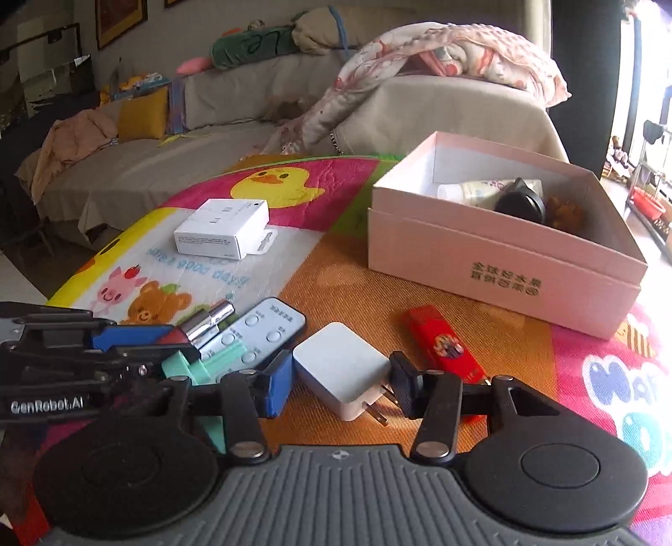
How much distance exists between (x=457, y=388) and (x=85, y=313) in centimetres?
20.4

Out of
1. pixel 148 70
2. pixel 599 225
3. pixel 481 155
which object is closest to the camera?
pixel 599 225

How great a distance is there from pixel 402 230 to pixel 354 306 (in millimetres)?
60

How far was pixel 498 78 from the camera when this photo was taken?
1.212 ft

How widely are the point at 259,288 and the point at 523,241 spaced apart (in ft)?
0.605

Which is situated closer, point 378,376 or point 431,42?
point 378,376

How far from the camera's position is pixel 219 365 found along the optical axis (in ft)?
0.532

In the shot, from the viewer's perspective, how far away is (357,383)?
122 millimetres

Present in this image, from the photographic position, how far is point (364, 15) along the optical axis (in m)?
0.781

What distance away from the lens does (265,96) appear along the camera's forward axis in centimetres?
105.6

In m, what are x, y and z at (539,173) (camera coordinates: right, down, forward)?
(0.225, -0.123, 0.286)

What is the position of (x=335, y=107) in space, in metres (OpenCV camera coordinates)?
(-0.006, -0.298, 0.476)

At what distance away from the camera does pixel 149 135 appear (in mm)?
1207

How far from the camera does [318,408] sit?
0.153 meters

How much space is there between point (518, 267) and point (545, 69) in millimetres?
443

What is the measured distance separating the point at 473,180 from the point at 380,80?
239 millimetres

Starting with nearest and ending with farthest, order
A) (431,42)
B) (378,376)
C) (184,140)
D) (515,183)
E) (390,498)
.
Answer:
(390,498)
(378,376)
(515,183)
(431,42)
(184,140)

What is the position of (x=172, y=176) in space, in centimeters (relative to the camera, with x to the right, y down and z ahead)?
(-44.0, -28.1, 71.0)

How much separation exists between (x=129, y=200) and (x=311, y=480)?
3.243ft

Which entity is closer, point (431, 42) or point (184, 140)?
point (431, 42)

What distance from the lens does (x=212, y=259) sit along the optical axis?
25.7 cm

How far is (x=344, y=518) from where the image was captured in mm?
38

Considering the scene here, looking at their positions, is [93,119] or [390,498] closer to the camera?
[390,498]
